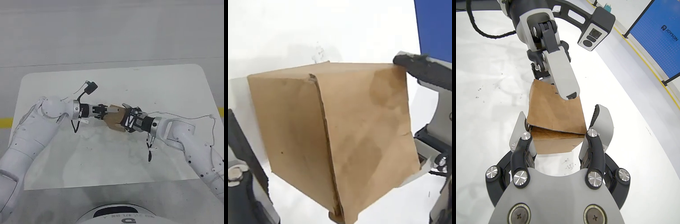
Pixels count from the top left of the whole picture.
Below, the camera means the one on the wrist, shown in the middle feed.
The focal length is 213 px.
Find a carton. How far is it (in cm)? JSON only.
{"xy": [341, 139], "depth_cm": 11.5}
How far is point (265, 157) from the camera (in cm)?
18.2
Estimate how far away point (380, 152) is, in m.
0.136
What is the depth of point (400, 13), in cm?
43.9
